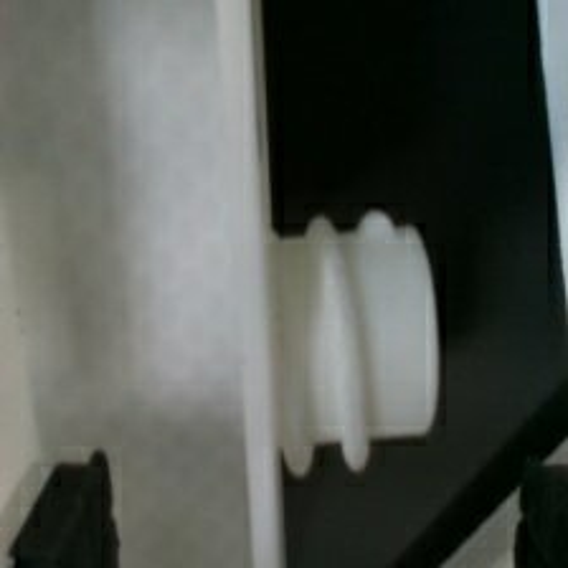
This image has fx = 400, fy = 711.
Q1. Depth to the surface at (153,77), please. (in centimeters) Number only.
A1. 8.8

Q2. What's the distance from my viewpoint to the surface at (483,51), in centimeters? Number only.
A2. 9.0

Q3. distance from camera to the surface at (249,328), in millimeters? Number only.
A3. 59

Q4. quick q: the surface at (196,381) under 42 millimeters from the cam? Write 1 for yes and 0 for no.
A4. 0

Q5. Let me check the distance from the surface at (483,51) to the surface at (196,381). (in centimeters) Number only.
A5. 8.1

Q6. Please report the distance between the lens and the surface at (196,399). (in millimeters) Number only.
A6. 104

